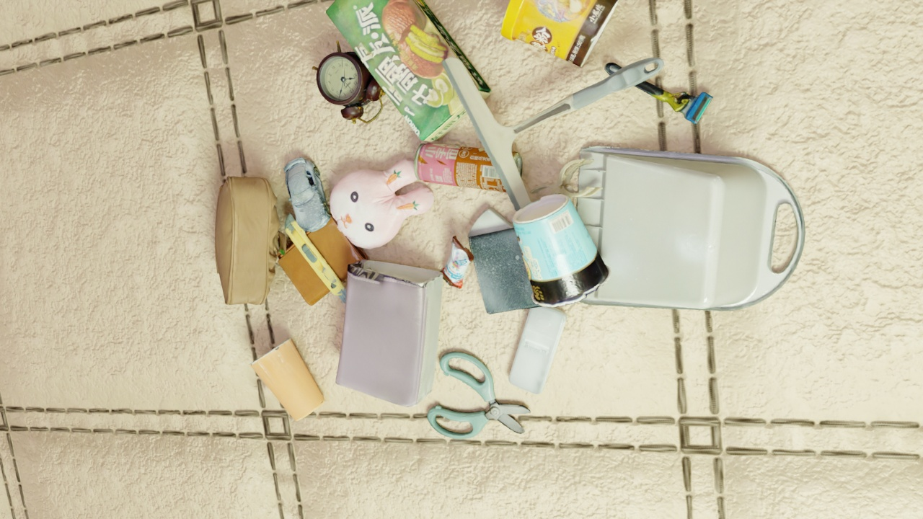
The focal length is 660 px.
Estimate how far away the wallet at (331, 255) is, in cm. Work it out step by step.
Edges: (291, 235), (333, 293)
Real size parallel to the image plane ≈ 11.6 cm
Size in the image = √((333 - 291)² + (293 - 235)²) = 72 px
Depth = focal length × real size / size in the image = 660 × 11.6 / 72 = 106.3 cm
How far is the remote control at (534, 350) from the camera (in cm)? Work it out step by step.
Edges: (550, 307), (523, 389)
Real size parallel to the image plane ≈ 12.7 cm
Size in the image = √((550 - 523)² + (389 - 307)²) = 86 px
Depth = focal length × real size / size in the image = 660 × 12.7 / 86 = 97.5 cm
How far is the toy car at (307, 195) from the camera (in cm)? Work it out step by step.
Edges: (297, 158), (316, 231)
Real size parallel to the image plane ≈ 11.8 cm
Size in the image = √((316 - 297)² + (231 - 158)²) = 75 px
Depth = focal length × real size / size in the image = 660 × 11.8 / 75 = 103.8 cm
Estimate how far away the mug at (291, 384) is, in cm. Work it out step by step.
Edges: (270, 350), (312, 413)
Real size parallel to the image plane ≈ 12.6 cm
Size in the image = √((312 - 270)² + (413 - 350)²) = 76 px
Depth = focal length × real size / size in the image = 660 × 12.6 / 76 = 109.4 cm
